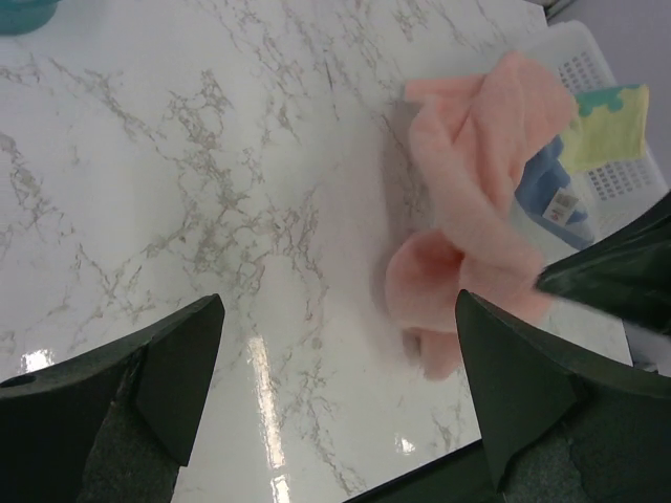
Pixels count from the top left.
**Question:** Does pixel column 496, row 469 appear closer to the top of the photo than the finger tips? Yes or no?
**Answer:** No.

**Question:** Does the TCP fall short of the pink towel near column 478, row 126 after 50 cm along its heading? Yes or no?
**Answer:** No.

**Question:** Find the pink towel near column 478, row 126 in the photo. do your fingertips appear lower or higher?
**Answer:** Lower.

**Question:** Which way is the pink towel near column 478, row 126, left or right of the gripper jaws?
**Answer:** Right.

